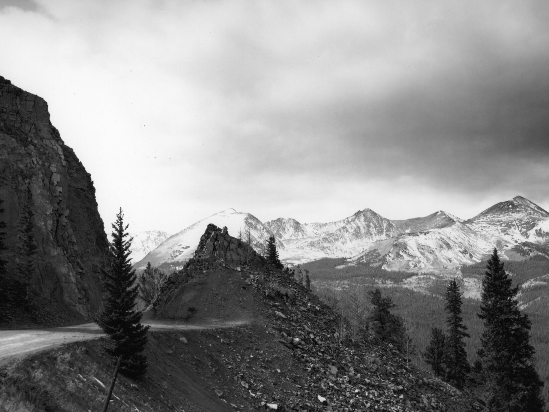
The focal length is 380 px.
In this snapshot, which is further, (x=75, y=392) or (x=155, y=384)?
(x=155, y=384)

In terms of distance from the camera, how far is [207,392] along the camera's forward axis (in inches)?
1121

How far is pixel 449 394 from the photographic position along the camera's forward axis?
1679 inches

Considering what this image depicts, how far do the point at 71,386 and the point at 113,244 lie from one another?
810 cm

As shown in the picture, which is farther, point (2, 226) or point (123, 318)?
point (2, 226)

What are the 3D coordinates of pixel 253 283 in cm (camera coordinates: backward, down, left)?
(-4922, 1003, 275)

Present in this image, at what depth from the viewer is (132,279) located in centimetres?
2346

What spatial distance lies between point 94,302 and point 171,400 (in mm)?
35260

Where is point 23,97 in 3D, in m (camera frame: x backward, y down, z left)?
(-57.32, -16.11, 37.42)

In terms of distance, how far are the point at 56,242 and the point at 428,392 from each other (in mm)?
50363

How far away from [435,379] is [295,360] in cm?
2041

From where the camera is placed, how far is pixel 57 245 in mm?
52403

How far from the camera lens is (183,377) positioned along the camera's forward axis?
2816cm

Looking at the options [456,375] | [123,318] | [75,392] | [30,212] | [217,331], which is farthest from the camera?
[456,375]

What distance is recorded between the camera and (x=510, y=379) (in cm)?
3905

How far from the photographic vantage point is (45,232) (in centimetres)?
5128

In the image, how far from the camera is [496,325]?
4061 centimetres

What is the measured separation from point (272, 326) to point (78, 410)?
25624mm

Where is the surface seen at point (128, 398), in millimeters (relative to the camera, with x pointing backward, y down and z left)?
(-20824, 10389, 7861)

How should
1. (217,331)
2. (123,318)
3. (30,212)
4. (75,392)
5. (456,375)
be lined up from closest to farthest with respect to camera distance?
1. (75,392)
2. (123,318)
3. (217,331)
4. (30,212)
5. (456,375)

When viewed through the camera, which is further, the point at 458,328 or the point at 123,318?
the point at 458,328

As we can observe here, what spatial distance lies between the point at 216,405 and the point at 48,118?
174 feet

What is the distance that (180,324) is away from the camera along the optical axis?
1602 inches
